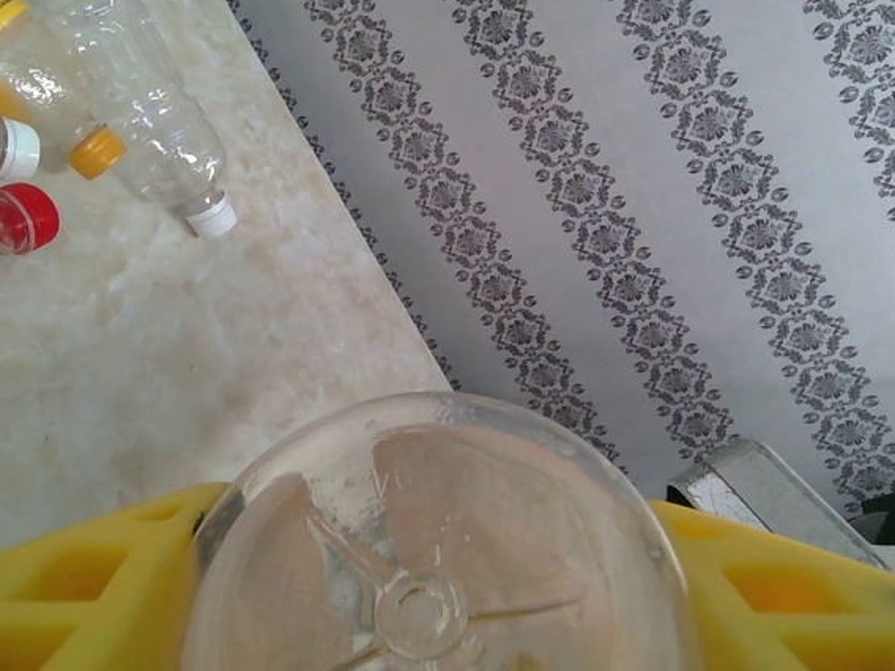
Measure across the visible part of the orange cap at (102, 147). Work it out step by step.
True size ≈ 2.9 cm
Endpoints: (78, 170), (116, 135)
Apparent size = √((116 - 78)² + (170 - 135)²) = 52 px
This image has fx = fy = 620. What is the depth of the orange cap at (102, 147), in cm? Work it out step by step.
Distance from the camera = focal length × true size / apparent size = 620 × 2.9 / 52 = 34.6 cm
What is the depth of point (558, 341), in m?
0.701
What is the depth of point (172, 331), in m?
0.390
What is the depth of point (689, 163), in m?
0.592
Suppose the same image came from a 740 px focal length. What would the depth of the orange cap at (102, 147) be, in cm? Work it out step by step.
Distance from the camera = focal length × true size / apparent size = 740 × 2.9 / 52 = 41.3 cm
